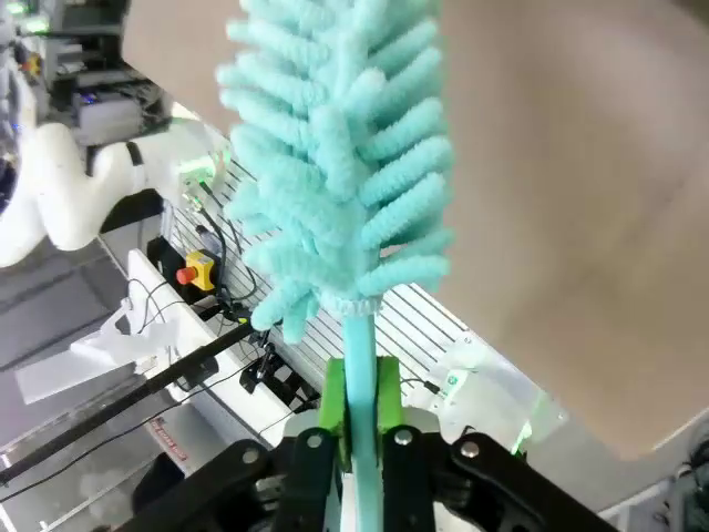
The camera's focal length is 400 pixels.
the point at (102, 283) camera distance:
132in.
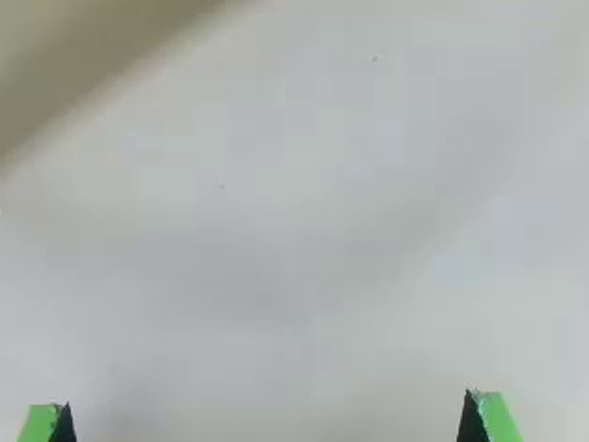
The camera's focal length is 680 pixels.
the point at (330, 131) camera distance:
10in.
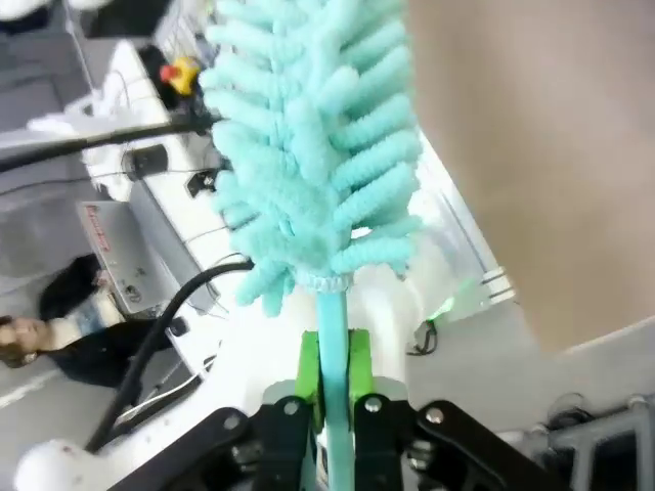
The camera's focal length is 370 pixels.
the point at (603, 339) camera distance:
16in.
